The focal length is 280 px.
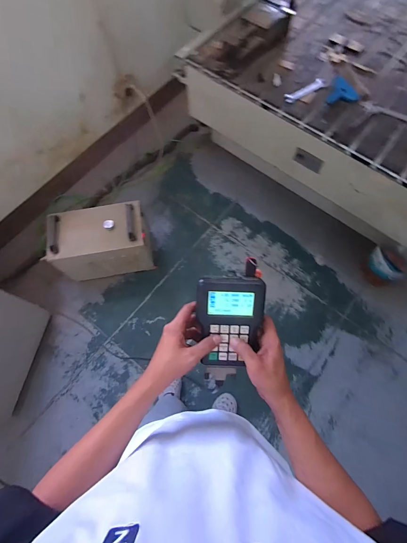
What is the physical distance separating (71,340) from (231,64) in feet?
4.996

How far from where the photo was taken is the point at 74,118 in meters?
1.604

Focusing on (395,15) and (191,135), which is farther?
(191,135)

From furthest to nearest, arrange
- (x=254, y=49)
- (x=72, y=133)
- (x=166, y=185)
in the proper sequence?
(x=166, y=185), (x=72, y=133), (x=254, y=49)

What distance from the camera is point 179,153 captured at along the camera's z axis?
193.3cm

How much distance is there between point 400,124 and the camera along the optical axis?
1.027m

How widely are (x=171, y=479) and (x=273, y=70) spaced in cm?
140.9

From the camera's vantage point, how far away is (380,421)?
1481 millimetres

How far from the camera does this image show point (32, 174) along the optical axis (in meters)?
1.651

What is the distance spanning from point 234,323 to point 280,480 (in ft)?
0.693

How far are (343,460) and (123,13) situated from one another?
249.7 centimetres

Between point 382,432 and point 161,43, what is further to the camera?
point 161,43

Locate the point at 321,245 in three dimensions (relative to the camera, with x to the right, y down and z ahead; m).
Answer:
(0.727, -0.158, 1.752)

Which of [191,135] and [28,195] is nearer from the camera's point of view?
[28,195]

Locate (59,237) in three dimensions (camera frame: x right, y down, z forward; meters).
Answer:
(-0.696, -0.165, 1.375)

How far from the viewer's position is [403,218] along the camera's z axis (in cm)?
109.0

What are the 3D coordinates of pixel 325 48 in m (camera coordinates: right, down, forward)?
(0.524, -0.959, 1.223)

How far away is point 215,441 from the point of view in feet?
1.368

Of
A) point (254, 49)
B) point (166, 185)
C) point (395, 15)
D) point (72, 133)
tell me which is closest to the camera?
point (254, 49)

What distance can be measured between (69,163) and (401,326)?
2.129m

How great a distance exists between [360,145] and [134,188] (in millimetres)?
1310

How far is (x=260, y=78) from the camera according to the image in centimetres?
117.1

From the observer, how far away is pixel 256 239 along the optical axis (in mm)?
1742
